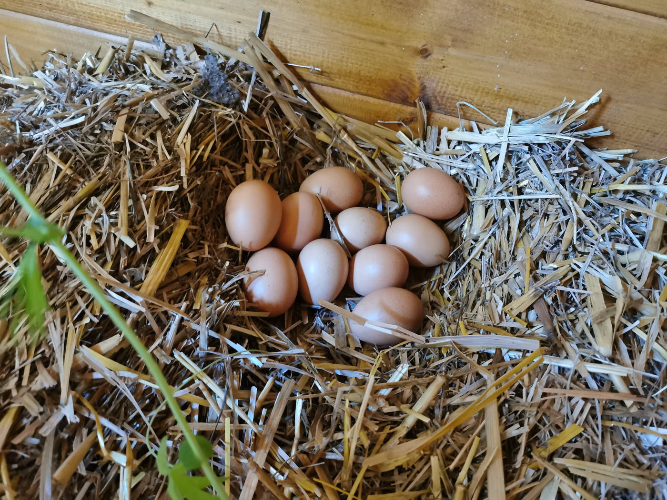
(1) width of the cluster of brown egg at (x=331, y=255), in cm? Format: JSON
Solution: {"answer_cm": 17}
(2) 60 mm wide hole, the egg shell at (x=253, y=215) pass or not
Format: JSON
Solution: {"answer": true}
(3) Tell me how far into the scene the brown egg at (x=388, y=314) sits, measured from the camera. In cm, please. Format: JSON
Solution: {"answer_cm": 41}
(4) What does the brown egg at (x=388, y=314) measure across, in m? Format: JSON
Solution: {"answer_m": 0.04}
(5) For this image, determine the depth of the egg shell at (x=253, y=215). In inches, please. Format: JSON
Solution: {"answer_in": 16}
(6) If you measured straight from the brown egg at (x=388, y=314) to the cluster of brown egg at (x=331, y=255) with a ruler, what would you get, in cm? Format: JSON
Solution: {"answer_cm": 6}
